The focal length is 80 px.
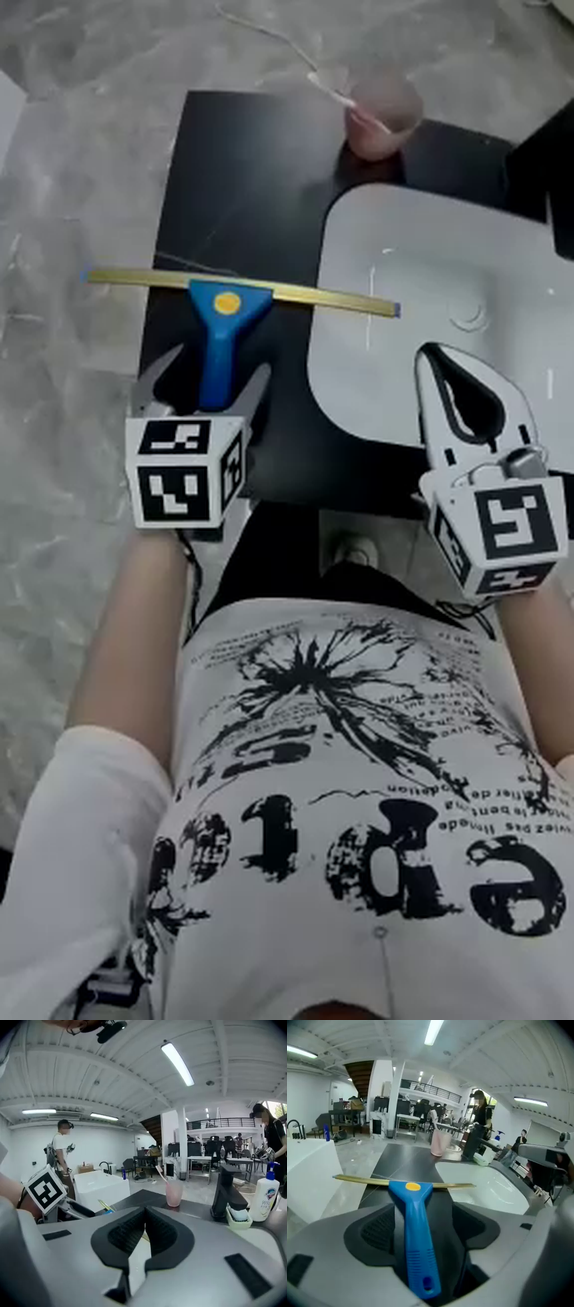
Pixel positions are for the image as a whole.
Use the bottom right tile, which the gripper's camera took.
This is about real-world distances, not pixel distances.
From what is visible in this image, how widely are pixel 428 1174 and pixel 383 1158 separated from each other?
0.164 meters

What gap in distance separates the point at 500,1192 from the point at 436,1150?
0.325 metres

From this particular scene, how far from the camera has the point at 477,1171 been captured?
37.3cm

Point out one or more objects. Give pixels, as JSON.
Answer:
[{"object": "handle", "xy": [416, 1239]}]

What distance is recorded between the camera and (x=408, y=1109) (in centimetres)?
278.9

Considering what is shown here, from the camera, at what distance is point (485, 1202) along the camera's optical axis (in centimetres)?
22.7

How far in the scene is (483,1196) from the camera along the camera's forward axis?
24.5cm

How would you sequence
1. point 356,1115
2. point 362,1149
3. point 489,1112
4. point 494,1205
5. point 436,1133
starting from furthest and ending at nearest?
point 356,1115 → point 362,1149 → point 489,1112 → point 436,1133 → point 494,1205

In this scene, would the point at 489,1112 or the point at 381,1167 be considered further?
the point at 489,1112

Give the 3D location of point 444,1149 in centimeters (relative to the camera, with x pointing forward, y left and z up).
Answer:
(37.9, -6.5, 6.2)

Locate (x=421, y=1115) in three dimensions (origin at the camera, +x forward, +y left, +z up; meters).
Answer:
(2.905, 0.326, 1.786)

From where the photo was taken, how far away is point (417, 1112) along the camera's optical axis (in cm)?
286.2

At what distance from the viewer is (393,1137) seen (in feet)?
9.382

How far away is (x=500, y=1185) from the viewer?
32.7cm

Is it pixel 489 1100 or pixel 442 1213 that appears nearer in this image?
pixel 442 1213

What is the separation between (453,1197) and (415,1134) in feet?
9.610

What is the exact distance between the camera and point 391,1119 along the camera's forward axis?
2579 millimetres

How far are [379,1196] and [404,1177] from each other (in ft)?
0.278
